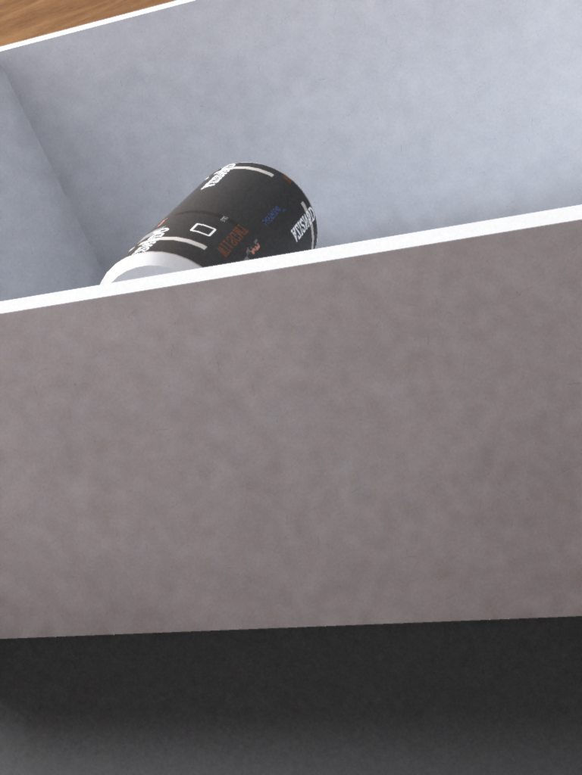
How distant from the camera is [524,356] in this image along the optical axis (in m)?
0.36

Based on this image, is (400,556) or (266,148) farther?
(266,148)

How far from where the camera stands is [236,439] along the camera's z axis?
41.5 centimetres

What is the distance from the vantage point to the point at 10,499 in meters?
0.46

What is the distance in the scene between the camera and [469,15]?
596 mm

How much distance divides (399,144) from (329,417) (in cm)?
29.7

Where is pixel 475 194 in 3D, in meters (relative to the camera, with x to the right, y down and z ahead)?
(0.105, -0.110, 0.662)

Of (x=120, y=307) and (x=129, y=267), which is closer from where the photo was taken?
(x=120, y=307)

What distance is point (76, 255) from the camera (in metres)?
0.73

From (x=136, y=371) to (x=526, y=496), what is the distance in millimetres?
142

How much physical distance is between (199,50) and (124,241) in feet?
0.47

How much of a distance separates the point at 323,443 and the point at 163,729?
0.14 m

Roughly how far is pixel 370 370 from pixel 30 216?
0.37 m

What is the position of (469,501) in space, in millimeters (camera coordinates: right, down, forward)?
(63, 40, 409)

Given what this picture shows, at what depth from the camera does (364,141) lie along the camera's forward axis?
2.151ft

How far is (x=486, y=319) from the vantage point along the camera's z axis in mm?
358

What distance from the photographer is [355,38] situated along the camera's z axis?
618mm

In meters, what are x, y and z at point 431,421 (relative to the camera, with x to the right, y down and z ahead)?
(0.047, 0.011, 0.389)

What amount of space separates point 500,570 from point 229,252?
0.17 metres

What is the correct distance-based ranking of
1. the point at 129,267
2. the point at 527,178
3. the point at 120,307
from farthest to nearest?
the point at 527,178 > the point at 129,267 > the point at 120,307

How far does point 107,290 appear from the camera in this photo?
0.39 metres

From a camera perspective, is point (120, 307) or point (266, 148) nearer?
point (120, 307)

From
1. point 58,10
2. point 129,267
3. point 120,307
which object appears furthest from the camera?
point 58,10
